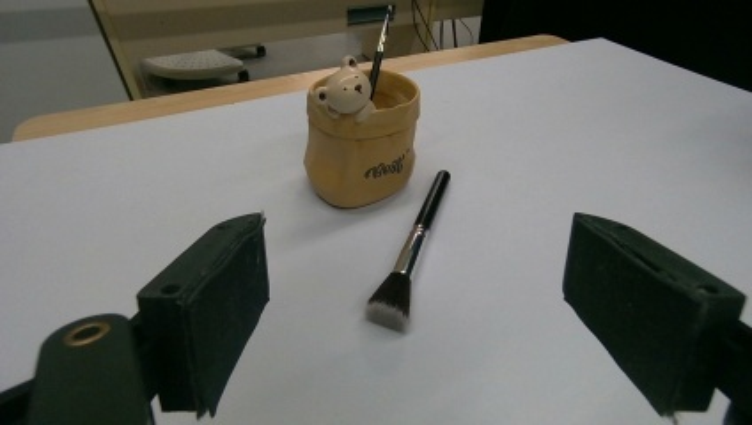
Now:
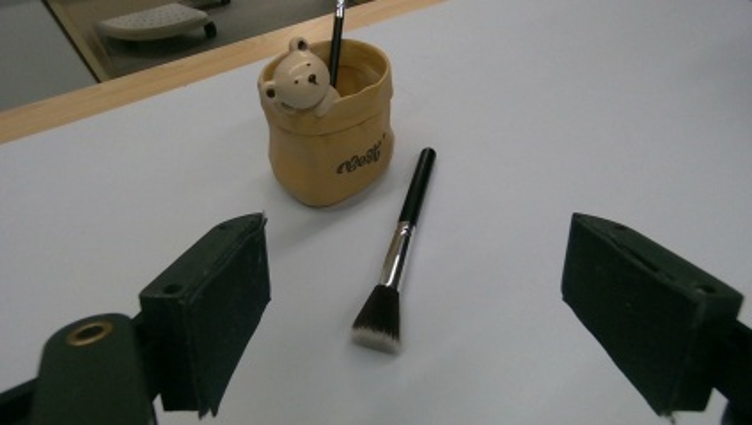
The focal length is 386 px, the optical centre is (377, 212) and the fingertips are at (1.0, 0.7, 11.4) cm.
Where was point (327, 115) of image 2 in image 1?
[364, 122]
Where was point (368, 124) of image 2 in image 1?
[396, 137]
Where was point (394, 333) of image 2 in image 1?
[405, 311]
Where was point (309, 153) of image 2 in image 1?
[344, 155]
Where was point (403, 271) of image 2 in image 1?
[415, 266]
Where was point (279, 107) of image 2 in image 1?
[325, 110]
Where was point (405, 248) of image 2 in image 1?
[418, 247]
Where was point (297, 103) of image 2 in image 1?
[341, 107]
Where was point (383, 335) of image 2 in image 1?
[396, 310]
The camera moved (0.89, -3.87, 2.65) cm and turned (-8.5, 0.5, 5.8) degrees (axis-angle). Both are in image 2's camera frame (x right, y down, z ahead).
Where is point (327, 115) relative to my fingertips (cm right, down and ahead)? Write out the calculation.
In image 1: (364, 122)
Lens distortion: small
Corrected for the turn = (364, 122) rotated by (8.5, -0.5, -5.8) degrees = (347, 61)
Disparity in y = 61 - 115 = -54 px
Pixels from centre = 61 - 212 = -151 px
Depth = (focal length · move down - pixels from centre · move ahead) / disparity = (386 · (-3.87) - (-151) · 2.65) / (-54) = (-1493.82 - (-400.15)) / (-54) = -1093.67 / (-54) = 20.3 cm
Right of the camera = (x - centre x) · depth / focal length = (327 - 377) · 20.3 / 386 = -2.6 cm
Down from the camera = (y - centre y) · depth / focal length = (115 - 212) · 20.3 / 386 = -5.1 cm
Offset = (right, down, depth) - fingertips = (-2.6, -5.1, 20.3) - (1.0, 0.7, 11.4) = (-3.6, -5.8, 8.9) cm
Between the fingers? no
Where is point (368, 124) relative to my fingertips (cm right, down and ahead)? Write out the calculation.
In image 1: (396, 137)
Lens distortion: small
Corrected for the turn = (396, 137) rotated by (8.5, -0.5, -5.8) degrees = (382, 74)
Disparity in y = 74 - 124 = -50 px
Pixels from centre = 74 - 212 = -138 px
Depth = (focal length · move down - pixels from centre · move ahead) / disparity = (386 · (-3.87) - (-138) · 2.65) / (-50) = (-1493.82 - (-365.7)) / (-50) = -1128.12 / (-50) = 22.6 cm
Right of the camera = (x - centre x) · depth / focal length = (368 - 377) · 22.6 / 386 = -0.5 cm
Down from the camera = (y - centre y) · depth / focal length = (124 - 212) · 22.6 / 386 = -5.2 cm
Offset = (right, down, depth) - fingertips = (-0.5, -5.2, 22.6) - (1.0, 0.7, 11.4) = (-1.5, -5.9, 11.2) cm
Between the fingers? no
